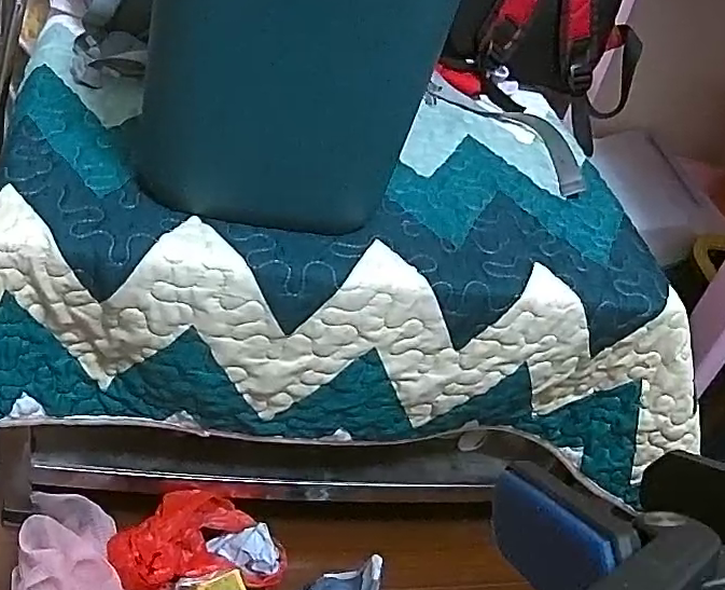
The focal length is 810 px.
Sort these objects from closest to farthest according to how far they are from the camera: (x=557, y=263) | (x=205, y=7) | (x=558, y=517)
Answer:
1. (x=558, y=517)
2. (x=205, y=7)
3. (x=557, y=263)

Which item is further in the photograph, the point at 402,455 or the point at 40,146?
the point at 402,455

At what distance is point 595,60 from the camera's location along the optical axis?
3.038ft

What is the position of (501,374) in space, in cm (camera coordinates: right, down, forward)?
(12.0, 6.8, 68.3)

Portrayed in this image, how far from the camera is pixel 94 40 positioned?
2.391ft

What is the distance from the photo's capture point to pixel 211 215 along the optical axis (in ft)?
1.943

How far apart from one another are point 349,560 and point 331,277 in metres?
0.392

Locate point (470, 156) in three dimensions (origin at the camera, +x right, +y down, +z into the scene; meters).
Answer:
(0.109, -0.135, 0.790)

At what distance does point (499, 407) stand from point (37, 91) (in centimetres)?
50.8

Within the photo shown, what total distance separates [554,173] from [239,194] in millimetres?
371

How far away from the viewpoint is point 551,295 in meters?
0.652

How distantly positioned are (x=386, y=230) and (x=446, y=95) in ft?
0.933

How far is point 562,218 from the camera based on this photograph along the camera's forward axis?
744mm

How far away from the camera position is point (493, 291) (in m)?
0.634

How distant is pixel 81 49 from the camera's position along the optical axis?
2.417 ft

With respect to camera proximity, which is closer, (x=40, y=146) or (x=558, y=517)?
(x=558, y=517)

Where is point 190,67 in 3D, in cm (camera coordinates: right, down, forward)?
(-11.1, -15.0, 50.8)

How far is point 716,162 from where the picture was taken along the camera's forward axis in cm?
123.3

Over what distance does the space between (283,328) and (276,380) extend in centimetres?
5.3

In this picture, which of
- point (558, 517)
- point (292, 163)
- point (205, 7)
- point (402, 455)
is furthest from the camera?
point (402, 455)

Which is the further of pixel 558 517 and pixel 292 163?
pixel 292 163

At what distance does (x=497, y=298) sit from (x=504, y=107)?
332mm

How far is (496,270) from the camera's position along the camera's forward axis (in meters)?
0.651
